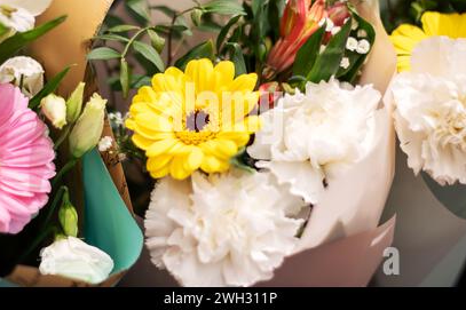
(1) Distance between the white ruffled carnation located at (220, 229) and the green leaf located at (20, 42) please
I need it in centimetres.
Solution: 14.6 centimeters
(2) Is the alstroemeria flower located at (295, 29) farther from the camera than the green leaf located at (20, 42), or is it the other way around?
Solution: The alstroemeria flower
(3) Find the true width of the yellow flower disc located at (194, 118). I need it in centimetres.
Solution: 7.3 centimeters
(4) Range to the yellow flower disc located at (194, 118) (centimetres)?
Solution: 57.7 centimeters
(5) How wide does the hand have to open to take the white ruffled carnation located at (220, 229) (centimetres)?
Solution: 8.1 centimeters
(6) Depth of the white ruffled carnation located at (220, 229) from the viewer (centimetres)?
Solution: 54.6 centimeters
